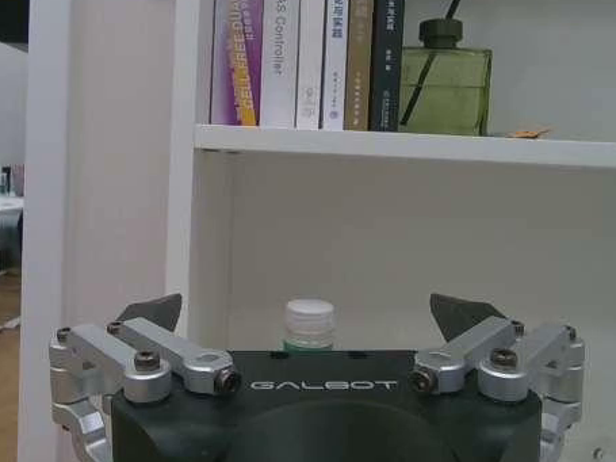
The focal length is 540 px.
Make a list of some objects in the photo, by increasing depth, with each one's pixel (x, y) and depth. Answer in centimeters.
- clear plastic object: [309, 324]; 42.4 cm
- green glass diffuser bottle: [444, 86]; 50.1 cm

